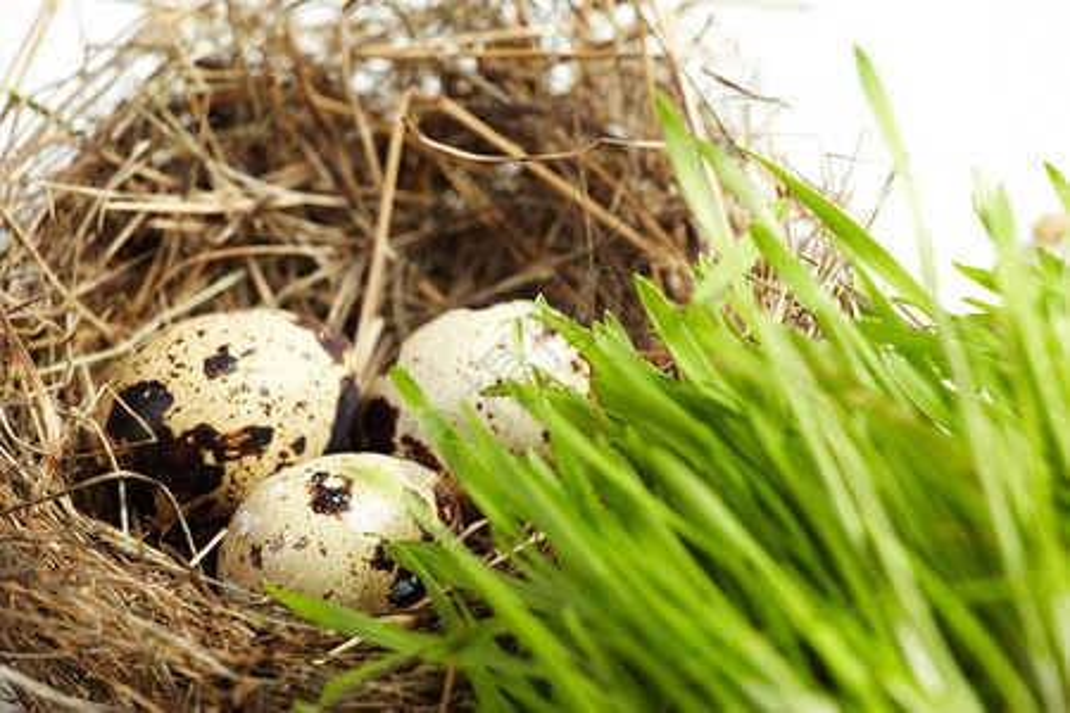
Input: How much distance separates the camera from the brown speckled egg near (229, 405)?
Output: 20.2 centimeters.
Input: distance camera the dark spot on egg near (174, 450)
Output: 20.2 centimeters.
Input: Give the true size of the brown speckled egg near (229, 405) along its longest axis.
Output: 3.0 centimeters.
Input: Jaw opening for the brown speckled egg near (229, 405)?
Output: 2.1 centimeters.
